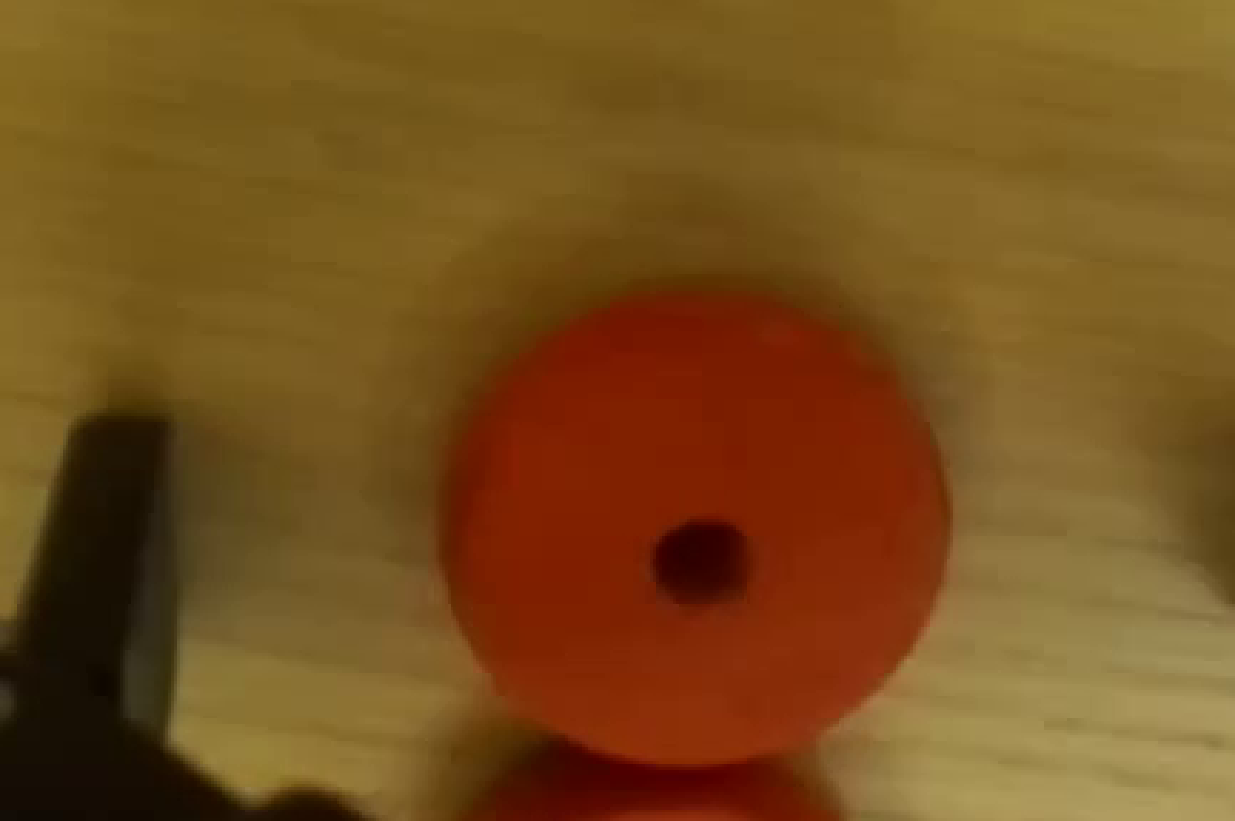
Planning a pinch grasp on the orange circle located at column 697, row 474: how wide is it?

1.4 in.

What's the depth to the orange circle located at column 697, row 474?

5.9 in.

